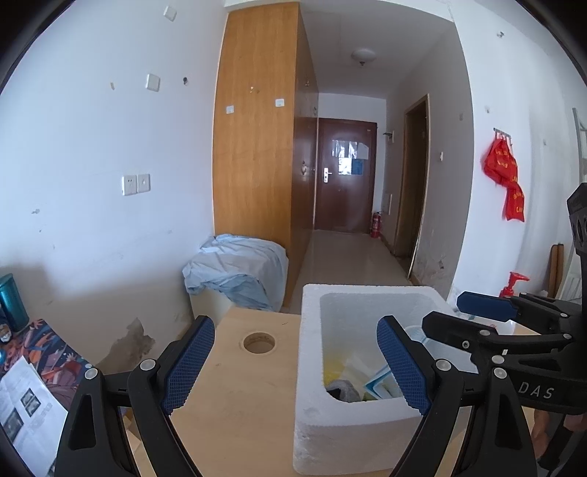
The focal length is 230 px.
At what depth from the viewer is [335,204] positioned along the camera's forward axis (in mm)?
3883

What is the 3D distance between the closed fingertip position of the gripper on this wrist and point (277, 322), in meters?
0.342

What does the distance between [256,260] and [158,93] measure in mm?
1119

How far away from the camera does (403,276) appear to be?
2363 mm

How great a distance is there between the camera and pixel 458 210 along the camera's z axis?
4.469 feet

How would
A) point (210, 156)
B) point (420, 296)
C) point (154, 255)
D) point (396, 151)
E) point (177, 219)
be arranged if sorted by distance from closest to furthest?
point (420, 296)
point (154, 255)
point (177, 219)
point (210, 156)
point (396, 151)

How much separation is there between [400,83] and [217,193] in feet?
9.719

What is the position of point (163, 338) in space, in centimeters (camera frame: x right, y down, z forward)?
(-74.9, 47.5, 106.8)

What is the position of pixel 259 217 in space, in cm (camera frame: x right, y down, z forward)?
(-24.7, -26.6, 157.0)

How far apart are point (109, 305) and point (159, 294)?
354 millimetres

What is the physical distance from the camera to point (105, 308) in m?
0.667

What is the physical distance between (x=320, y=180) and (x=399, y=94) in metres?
2.029

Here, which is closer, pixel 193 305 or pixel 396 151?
pixel 193 305

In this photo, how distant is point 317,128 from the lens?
3.452m

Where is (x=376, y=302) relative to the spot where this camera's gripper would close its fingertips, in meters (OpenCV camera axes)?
(0.098, 0.021, 0.124)

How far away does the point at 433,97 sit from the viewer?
1486 millimetres

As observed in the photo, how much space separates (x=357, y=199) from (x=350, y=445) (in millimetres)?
3993

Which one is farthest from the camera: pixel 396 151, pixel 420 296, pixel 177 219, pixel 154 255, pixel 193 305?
pixel 396 151

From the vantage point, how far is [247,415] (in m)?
0.244

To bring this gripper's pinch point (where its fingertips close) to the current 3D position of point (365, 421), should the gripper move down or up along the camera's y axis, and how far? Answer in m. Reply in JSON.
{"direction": "down", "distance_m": 0.065}

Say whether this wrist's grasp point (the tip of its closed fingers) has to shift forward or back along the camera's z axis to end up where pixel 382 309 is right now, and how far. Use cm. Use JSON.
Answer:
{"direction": "forward", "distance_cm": 12.6}

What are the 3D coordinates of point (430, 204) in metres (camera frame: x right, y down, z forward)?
(1.297, -0.491, 1.844)

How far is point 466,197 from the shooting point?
122.5 centimetres

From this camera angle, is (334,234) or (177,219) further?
(334,234)

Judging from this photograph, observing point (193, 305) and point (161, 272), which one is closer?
point (161, 272)

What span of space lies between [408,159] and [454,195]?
1268 millimetres

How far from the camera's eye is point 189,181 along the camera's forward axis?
1.230 m
